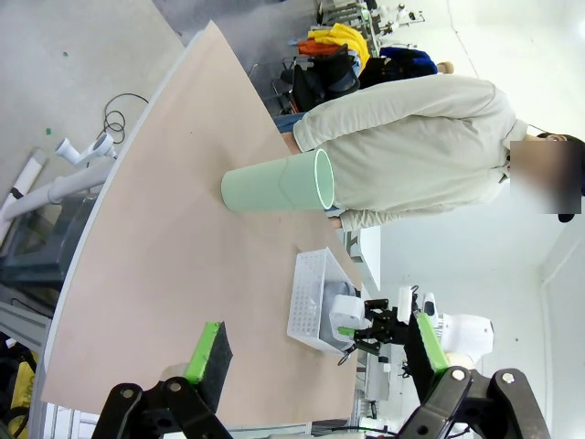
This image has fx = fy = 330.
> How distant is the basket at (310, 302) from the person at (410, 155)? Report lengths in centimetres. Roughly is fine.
The distance is about 47 cm.
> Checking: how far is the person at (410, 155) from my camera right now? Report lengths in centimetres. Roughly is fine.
It's about 84 cm away.
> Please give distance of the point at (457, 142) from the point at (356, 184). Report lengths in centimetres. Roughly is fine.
32 cm or so.
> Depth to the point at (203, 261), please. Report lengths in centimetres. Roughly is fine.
I'd estimate 45 cm.
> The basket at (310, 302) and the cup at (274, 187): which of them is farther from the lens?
The basket is further.
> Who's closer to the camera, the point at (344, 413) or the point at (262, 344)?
The point at (262, 344) is closest.
